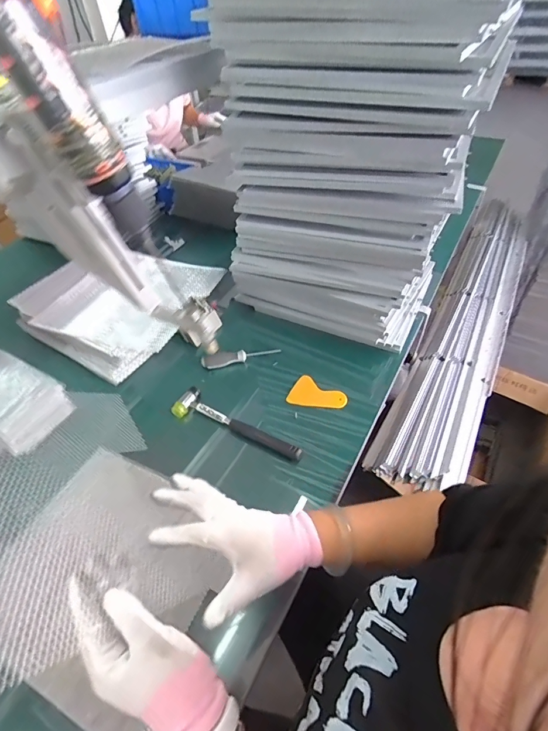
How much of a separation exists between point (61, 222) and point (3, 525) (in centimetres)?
39.5

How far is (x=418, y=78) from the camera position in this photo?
436 millimetres

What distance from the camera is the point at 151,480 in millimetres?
610

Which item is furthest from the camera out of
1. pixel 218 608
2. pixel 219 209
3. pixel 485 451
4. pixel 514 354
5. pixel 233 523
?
pixel 514 354

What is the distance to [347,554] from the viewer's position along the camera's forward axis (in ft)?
1.384

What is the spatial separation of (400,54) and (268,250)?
13.78 inches

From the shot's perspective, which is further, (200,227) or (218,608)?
(200,227)

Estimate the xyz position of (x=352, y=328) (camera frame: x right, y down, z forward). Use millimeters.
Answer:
(156, -74, 758)

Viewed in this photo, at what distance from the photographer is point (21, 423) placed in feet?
1.907

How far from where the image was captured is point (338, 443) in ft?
3.475

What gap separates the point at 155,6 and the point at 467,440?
1116mm

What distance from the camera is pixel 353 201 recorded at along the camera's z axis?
0.589 metres

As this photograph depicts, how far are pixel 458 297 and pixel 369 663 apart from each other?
1005 millimetres

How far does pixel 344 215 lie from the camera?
0.611 meters

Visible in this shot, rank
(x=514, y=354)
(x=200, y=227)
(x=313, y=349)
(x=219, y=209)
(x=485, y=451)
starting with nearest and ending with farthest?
1. (x=313, y=349)
2. (x=219, y=209)
3. (x=485, y=451)
4. (x=200, y=227)
5. (x=514, y=354)

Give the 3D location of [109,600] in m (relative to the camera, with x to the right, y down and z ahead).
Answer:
(-0.139, 0.197, 0.319)

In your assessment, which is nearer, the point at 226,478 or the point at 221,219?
the point at 221,219

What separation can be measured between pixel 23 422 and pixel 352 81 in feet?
2.185

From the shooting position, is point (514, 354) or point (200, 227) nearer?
point (200, 227)

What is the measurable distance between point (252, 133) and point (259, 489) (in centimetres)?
100.2

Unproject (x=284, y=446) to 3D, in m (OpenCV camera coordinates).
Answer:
(0.017, 0.133, 0.624)

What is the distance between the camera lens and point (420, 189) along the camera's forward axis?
0.548 meters

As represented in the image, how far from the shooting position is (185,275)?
86.3cm
